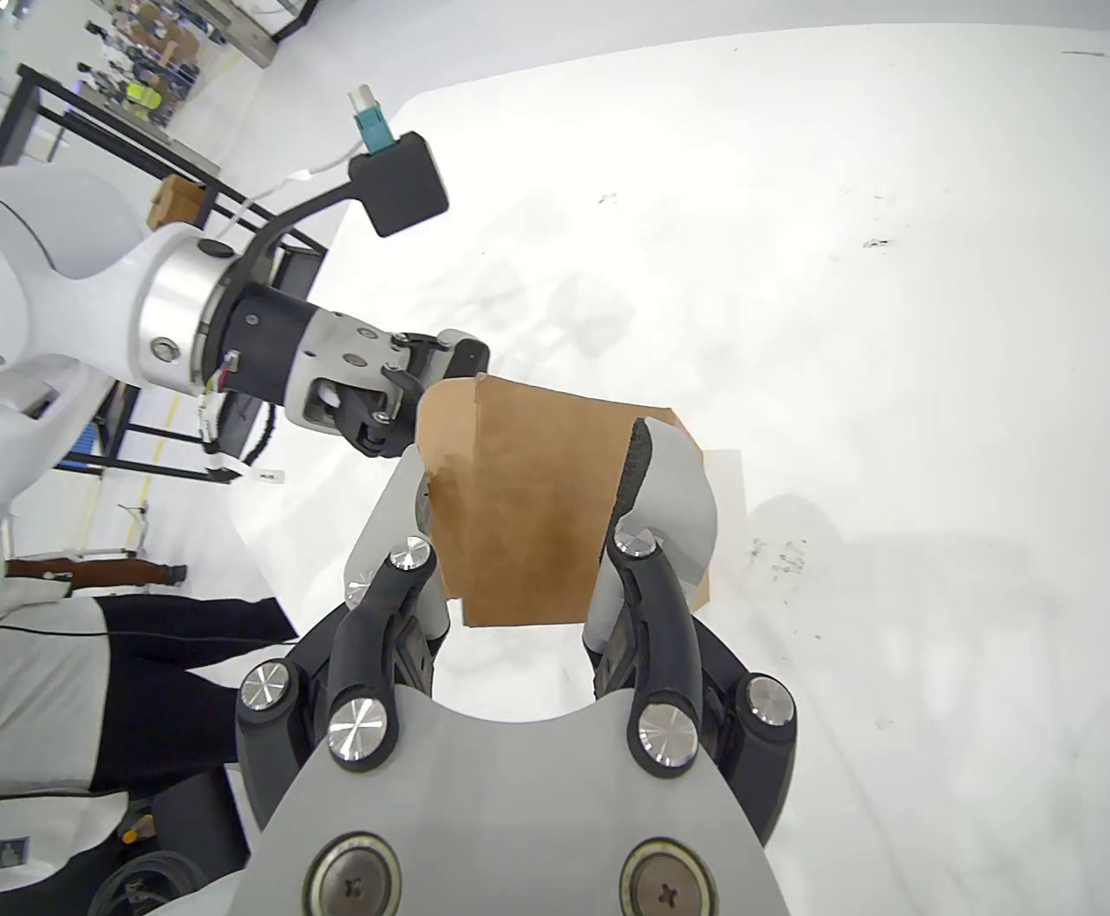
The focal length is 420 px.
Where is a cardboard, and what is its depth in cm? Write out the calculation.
Location: (522, 466)
Edges: (514, 625), (556, 392)
Size in pixels = √((556 - 514)² + (625 - 392)²) = 237 px
Actual size ≈ 7.2 cm
Depth = focal length × actual size / size in pixels = 420 × 7.2 / 237 = 12.8 cm
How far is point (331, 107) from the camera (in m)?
2.394
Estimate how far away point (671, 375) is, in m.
0.247
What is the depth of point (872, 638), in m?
0.169
